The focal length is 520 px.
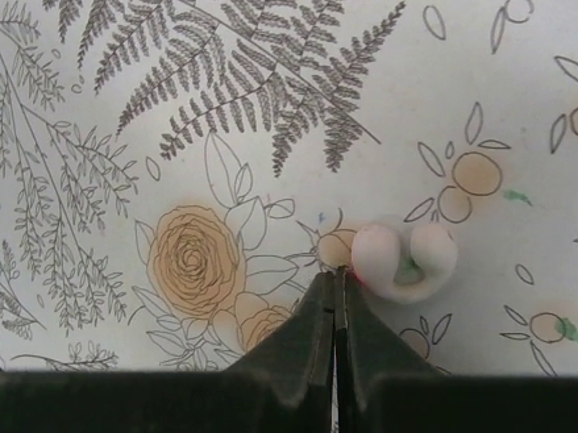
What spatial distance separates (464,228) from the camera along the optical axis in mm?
133

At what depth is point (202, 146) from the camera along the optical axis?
0.570ft

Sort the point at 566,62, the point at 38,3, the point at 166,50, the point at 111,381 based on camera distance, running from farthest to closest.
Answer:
the point at 38,3 > the point at 166,50 > the point at 566,62 > the point at 111,381

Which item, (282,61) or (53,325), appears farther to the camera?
(53,325)

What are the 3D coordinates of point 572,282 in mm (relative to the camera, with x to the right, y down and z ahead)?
(70, 16, 121)

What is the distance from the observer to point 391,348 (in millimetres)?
90

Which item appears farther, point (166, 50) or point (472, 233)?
point (166, 50)

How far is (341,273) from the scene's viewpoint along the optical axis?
0.468 feet

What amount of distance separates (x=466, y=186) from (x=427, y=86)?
0.029 metres

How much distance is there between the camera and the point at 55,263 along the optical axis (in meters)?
0.216

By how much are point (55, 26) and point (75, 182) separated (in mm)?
58

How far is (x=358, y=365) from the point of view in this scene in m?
0.082

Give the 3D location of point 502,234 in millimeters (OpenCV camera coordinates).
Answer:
(55, 5, 129)

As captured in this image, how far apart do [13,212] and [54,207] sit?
0.026 meters

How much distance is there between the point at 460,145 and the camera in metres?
0.132

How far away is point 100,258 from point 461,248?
0.135 metres

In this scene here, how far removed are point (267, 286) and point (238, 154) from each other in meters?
0.043

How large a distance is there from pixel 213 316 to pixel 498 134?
0.356 ft

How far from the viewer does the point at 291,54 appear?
154 millimetres

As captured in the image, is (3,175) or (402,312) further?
(3,175)

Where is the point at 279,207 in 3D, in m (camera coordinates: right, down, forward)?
(-0.003, -0.003, 0.161)

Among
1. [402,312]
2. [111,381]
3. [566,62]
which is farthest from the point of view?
[402,312]

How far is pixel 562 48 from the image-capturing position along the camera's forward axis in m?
0.117
